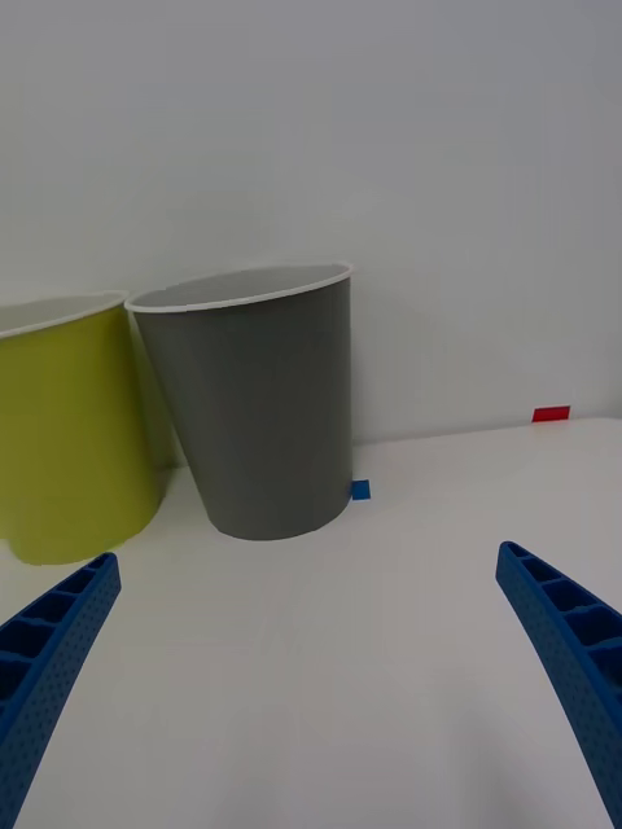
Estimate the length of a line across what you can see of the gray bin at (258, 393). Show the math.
Actual size ≈ 28.1 cm
Edges: (237, 273), (267, 539)
Apparent size = sqrt((267 - 237)^2 + (539 - 273)^2) = 268 px
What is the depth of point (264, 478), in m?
0.445
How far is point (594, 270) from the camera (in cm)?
54.8
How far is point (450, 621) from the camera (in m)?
0.365
